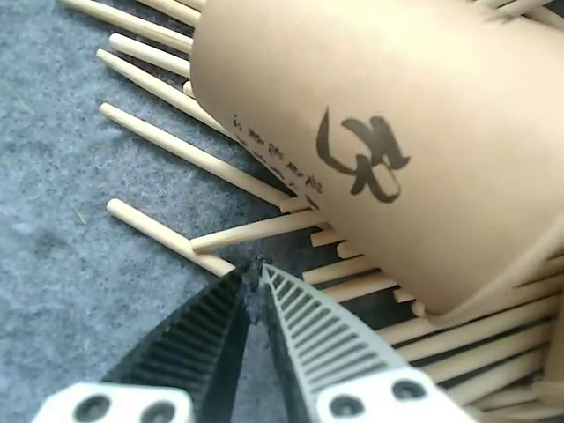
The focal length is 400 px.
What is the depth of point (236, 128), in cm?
10.9
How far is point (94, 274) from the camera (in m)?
0.14
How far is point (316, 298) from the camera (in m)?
0.10
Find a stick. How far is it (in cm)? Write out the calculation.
Location: (161, 138)
Edges: (101, 107), (282, 200)
Apparent span = √((282 - 101)² + (200 - 107)²) = 203 px
True span ≈ 7.3 cm
Depth = focal length × true span / apparent span = 400 × 7.3 / 203 = 14.4 cm
